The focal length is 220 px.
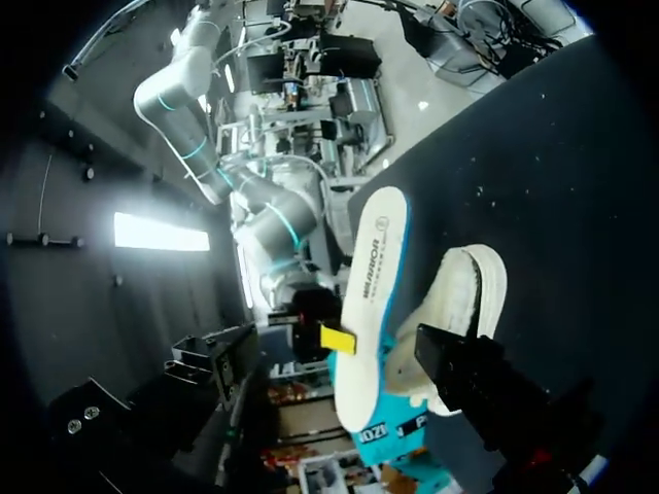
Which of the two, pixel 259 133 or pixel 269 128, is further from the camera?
pixel 269 128

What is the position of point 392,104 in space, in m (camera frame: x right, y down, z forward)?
(0.473, -1.228, 1.455)

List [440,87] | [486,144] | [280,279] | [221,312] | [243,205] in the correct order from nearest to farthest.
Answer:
[486,144]
[280,279]
[243,205]
[440,87]
[221,312]

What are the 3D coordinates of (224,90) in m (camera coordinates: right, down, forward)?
(-2.855, -4.199, 3.889)

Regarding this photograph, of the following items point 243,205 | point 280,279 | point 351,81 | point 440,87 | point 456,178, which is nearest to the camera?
point 456,178

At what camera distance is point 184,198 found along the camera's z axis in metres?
3.165

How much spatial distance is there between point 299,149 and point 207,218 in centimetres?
256.7

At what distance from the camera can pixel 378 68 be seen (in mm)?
1459

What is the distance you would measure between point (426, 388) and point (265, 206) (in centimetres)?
44.7

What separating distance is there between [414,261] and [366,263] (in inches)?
8.99

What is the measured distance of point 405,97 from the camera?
1.273m

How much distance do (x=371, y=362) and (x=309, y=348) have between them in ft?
0.497

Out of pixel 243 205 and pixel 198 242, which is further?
pixel 198 242

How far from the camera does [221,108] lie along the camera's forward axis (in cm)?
386.2

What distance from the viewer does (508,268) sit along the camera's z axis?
0.593 feet

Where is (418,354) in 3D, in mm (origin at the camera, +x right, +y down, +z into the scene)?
(43, 53, 99)

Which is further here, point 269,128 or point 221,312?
point 221,312

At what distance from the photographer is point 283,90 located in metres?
1.766

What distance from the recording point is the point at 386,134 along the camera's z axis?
1.597 m

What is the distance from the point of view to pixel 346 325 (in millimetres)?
208

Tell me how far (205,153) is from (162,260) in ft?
10.124

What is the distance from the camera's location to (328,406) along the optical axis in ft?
10.765

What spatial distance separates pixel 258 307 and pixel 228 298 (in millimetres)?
806
